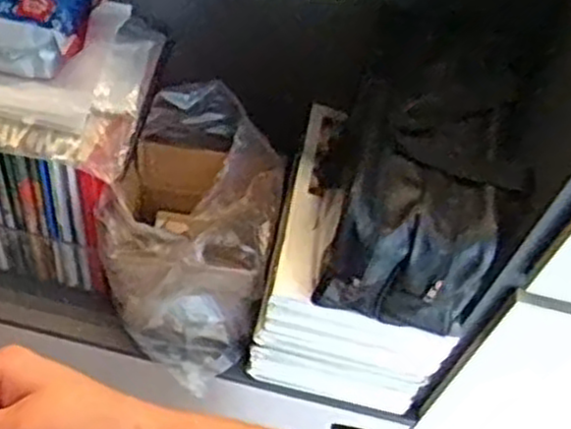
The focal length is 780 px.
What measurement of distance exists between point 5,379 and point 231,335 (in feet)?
2.227

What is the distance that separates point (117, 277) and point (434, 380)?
40.1 cm

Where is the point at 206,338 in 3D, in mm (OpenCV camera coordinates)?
(-104, 163, 1019)

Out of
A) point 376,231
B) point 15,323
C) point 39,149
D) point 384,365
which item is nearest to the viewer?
point 376,231

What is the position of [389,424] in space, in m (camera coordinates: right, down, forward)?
(0.139, 0.284, 1.077)

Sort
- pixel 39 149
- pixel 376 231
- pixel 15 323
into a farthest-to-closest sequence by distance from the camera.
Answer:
1. pixel 15 323
2. pixel 39 149
3. pixel 376 231

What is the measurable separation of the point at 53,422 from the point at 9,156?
0.604 metres

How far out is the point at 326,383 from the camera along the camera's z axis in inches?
40.19

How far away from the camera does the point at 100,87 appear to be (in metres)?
0.883

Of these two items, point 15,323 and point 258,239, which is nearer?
point 258,239

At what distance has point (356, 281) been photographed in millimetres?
780

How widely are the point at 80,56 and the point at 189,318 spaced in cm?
35.2

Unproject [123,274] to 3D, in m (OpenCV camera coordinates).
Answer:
(-0.193, 0.071, 0.915)

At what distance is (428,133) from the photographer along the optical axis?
789 mm

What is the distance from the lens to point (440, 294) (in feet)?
2.527

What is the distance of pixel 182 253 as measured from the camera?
2.897 ft

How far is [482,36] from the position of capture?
0.855 m

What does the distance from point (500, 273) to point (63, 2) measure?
1.772 feet

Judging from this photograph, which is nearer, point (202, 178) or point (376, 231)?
point (376, 231)

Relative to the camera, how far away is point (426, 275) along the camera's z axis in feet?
2.475

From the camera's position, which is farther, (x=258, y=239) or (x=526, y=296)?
(x=258, y=239)

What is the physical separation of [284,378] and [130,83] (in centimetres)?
42.6

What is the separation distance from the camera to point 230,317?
1017mm
